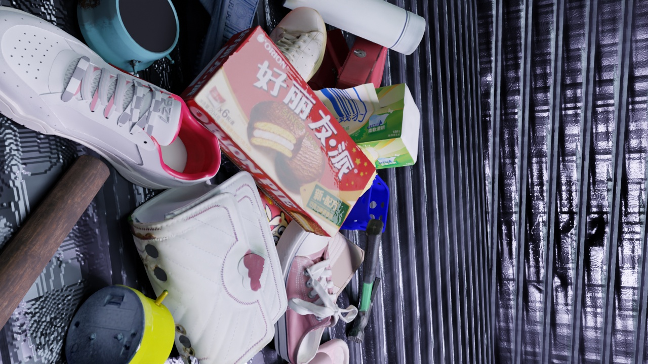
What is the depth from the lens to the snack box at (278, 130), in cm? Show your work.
Edges: (214, 57), (348, 214)
Actual size across the line of sight: about 24.1 cm
Size in pixels = sqrt((348 - 214)^2 + (214 - 57)^2) = 206 px
Focal length: about 460 px
Distance = focal length * actual size / size in pixels = 460 * 24.1 / 206 = 53.8 cm
